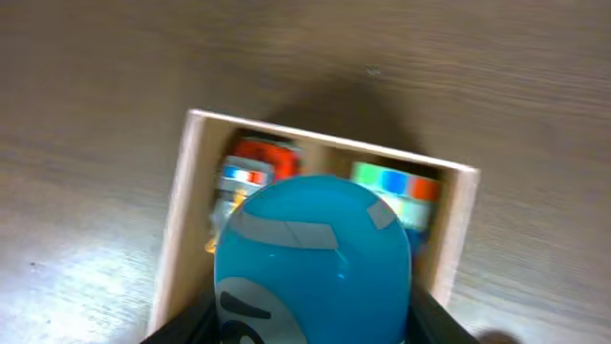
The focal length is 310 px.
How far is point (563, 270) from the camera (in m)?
0.261
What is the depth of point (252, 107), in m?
0.316
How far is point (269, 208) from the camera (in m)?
0.075
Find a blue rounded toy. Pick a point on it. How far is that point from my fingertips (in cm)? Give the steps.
Where the fingertips would meet: at (302, 284), depth ≈ 9.5 cm
Blue rounded toy: at (314, 252), depth ≈ 6.8 cm
Forward = object depth - fingertip depth = 6.8 - 9.5 = -2.7 cm
Right of the fingertips ≈ 0.3 cm
Down from the fingertips ≈ -1.7 cm
Straight-line distance = √(forward² + right² + down²) = √((-2.7)² + 0.3² + (-1.7)²) = 3.2 cm
